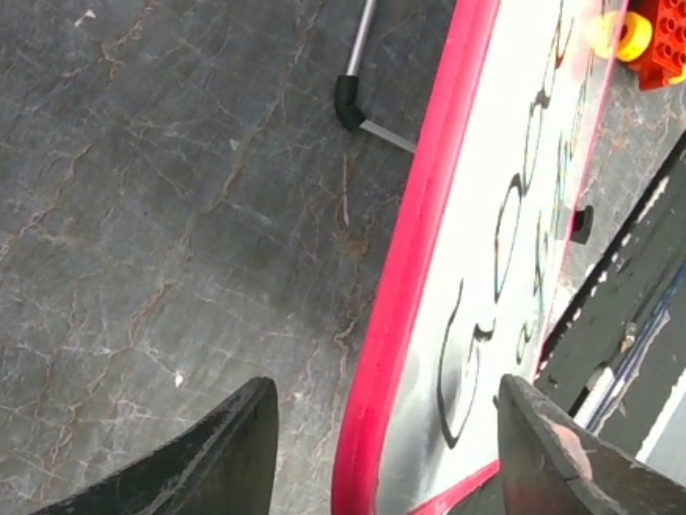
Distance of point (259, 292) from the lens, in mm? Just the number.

317

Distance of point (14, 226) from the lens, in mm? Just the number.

269

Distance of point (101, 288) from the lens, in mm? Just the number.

283

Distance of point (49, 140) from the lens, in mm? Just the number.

275

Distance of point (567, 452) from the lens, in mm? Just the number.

94

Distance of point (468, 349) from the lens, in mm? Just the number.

149

